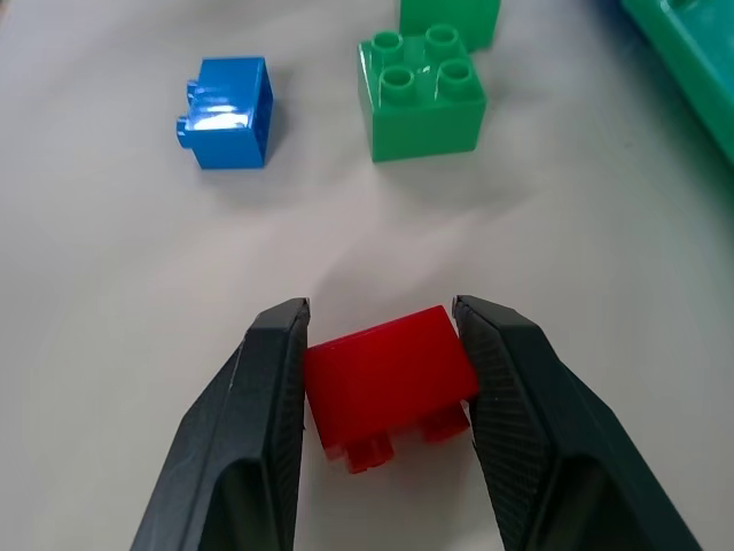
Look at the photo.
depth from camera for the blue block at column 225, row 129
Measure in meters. roughly 0.123 meters
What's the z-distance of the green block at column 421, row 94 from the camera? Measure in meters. roughly 0.123 meters
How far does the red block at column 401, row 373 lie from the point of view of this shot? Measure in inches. roughly 3.3 inches
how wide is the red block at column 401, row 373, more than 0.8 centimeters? yes
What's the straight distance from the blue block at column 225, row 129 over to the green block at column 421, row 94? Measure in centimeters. roughly 5.4 centimeters
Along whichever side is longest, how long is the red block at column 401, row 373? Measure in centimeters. roughly 3.1 centimeters
